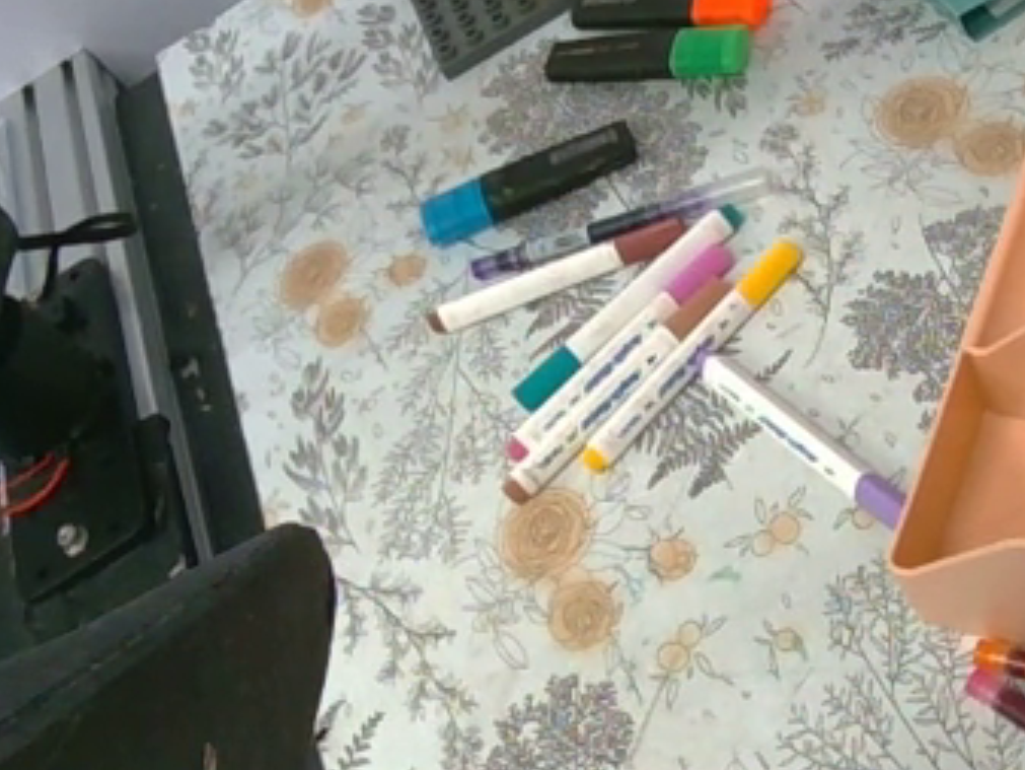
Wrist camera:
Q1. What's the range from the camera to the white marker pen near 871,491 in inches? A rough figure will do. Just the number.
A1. 18

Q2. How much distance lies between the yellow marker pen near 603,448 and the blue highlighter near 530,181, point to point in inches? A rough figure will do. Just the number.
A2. 6

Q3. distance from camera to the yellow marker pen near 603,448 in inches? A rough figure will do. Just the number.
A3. 20

